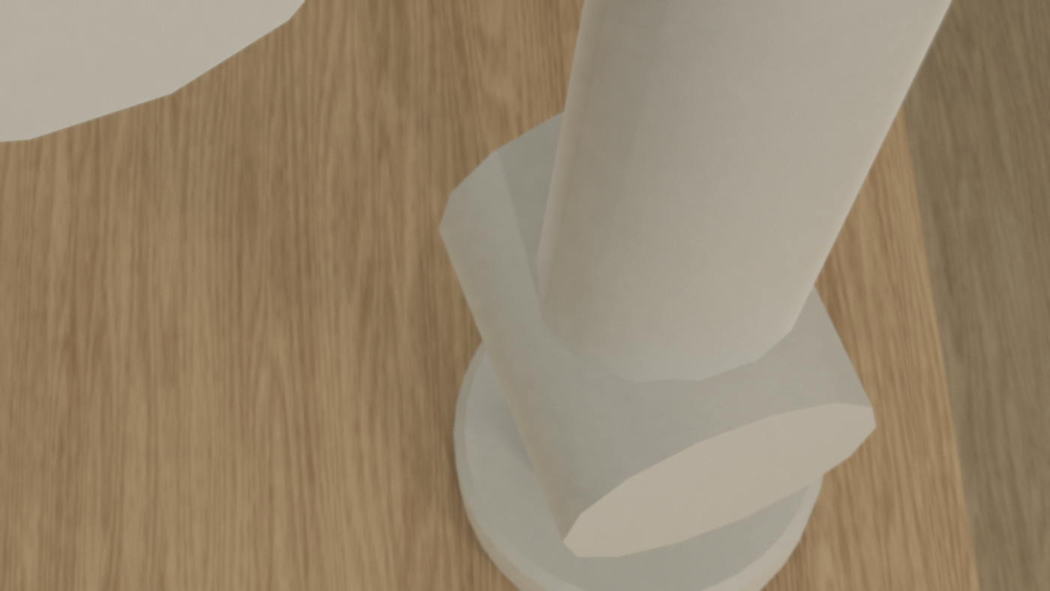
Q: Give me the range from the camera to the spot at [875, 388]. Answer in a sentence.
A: The spot at [875, 388] has a depth from the camera of 72.1cm.
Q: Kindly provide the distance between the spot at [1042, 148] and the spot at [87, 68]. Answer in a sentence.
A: The 3D distance between the spot at [1042, 148] and the spot at [87, 68] comes to 163.4cm.
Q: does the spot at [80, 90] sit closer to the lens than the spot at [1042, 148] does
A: Yes
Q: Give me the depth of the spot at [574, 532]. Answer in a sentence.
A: The range from the camera to the spot at [574, 532] is 56.3cm.
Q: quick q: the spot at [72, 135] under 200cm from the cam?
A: Yes
